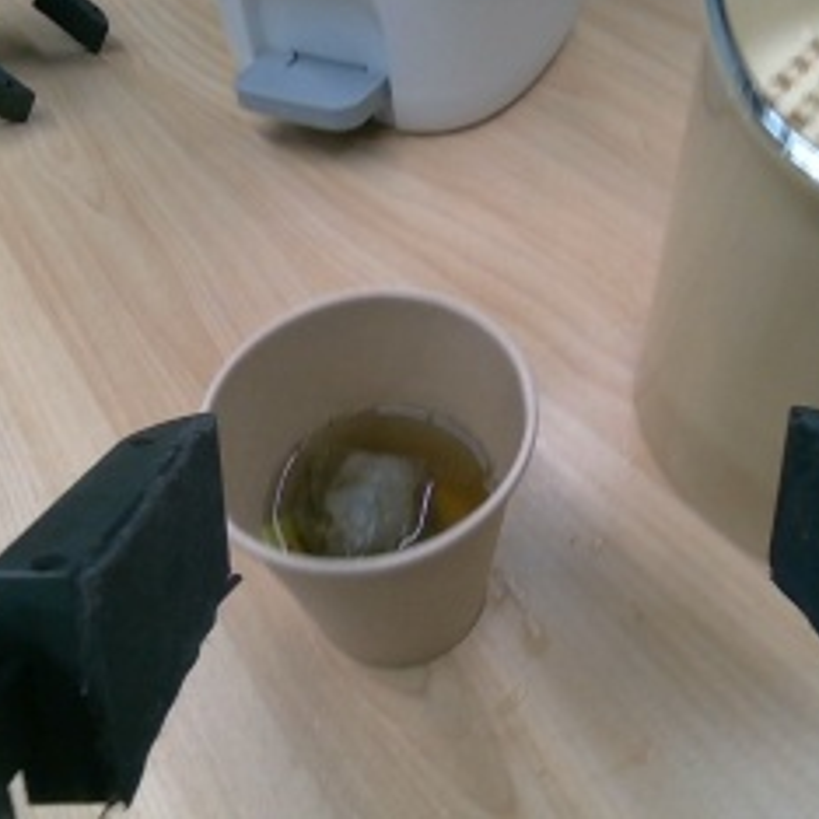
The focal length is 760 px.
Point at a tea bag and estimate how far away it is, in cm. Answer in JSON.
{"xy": [379, 495], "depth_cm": 19.2}
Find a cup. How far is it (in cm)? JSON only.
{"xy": [379, 348], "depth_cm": 19.5}
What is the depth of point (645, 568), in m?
0.228
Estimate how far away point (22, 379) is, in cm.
28.4
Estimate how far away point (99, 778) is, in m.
0.066
